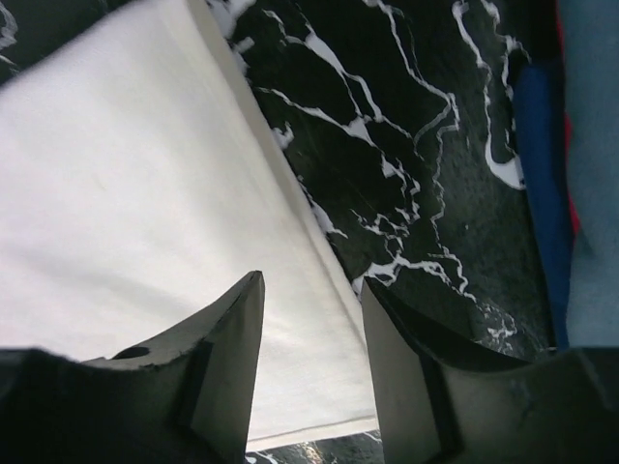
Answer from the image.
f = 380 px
1. For the spot at pixel x=295, y=142 and the spot at pixel x=589, y=288, whose distance to the camera is larger?
The spot at pixel x=295, y=142
2. For the spot at pixel x=78, y=222 and the spot at pixel x=549, y=99, whose distance to the camera is larger?
The spot at pixel x=78, y=222
3. For the spot at pixel x=117, y=250 and the spot at pixel x=365, y=203, whose distance to the camera is larger?
The spot at pixel x=117, y=250
4. How far does the spot at pixel x=479, y=108 lie from the point of view of this shot in cm?
~14.1 cm
